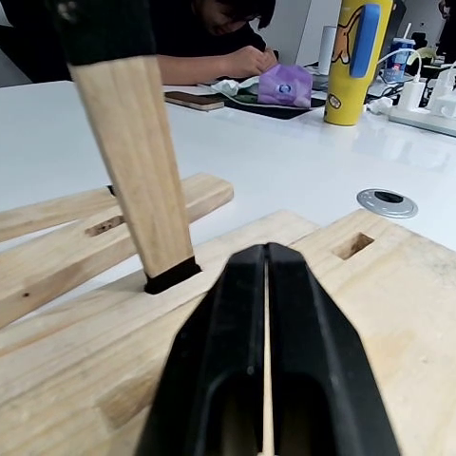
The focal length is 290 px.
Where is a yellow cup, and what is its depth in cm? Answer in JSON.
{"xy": [364, 19], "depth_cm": 42.9}
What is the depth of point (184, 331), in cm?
6.8
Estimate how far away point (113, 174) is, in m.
0.106
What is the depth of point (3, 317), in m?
0.143
